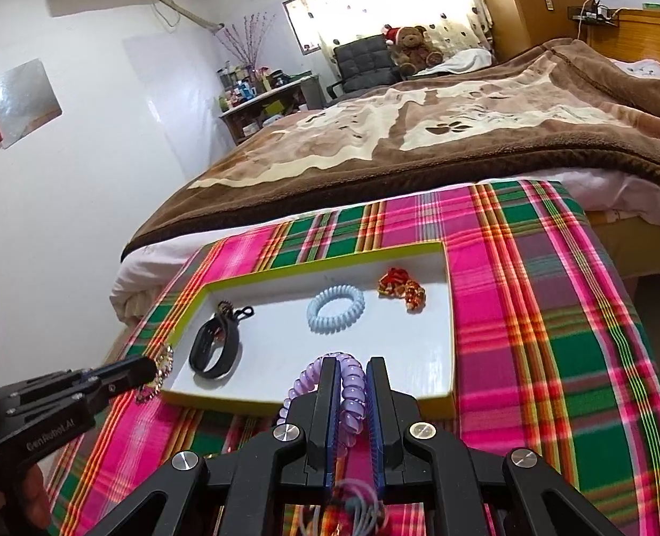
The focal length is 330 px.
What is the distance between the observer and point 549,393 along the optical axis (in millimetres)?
161

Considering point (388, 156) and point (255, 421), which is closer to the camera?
point (255, 421)

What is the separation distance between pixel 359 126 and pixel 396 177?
0.623 meters

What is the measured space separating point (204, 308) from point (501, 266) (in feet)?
1.050

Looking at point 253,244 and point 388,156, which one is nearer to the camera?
point 253,244

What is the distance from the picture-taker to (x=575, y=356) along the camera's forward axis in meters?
0.169

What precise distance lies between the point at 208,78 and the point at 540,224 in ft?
8.839

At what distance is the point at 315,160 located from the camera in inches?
35.47

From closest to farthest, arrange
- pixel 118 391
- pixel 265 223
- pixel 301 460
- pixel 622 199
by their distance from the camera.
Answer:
pixel 301 460, pixel 118 391, pixel 622 199, pixel 265 223

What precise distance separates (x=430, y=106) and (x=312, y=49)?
5.743 feet

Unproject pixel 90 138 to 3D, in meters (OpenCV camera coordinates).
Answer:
(-1.229, -0.676, 1.255)

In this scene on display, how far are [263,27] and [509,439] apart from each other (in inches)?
117.93

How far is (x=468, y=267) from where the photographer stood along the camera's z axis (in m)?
0.278

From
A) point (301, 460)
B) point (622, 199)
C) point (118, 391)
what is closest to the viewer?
point (301, 460)

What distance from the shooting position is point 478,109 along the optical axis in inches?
35.15

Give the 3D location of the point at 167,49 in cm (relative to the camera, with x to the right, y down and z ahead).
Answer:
(-117.6, -156.4, 174.2)

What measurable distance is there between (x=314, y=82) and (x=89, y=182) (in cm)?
178.5

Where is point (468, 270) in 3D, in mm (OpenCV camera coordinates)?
(123, 1, 275)

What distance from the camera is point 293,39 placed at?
2209mm

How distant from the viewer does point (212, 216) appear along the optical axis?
2.321 ft

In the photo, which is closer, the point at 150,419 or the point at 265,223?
the point at 150,419

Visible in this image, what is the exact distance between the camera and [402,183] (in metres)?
0.529

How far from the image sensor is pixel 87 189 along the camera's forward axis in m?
1.251
